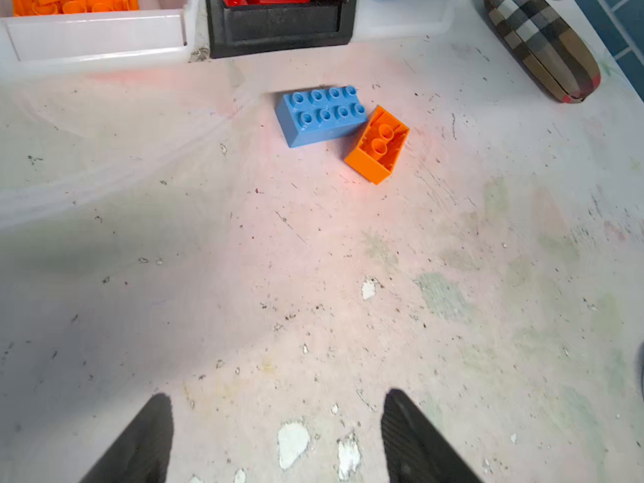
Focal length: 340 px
Input: Which way should the gripper move sideways to line up with the white bin @ (54, 45), left or right?
Output: left
Input: So in this frame, is the gripper off to the left or the right of the blue brick @ (316, 114)?
Output: left
Input: Keeping the white bin @ (54, 45) where it is, which way must the orange plastic brick @ (374, 154) be moved to reach it, right or left?
Output: left
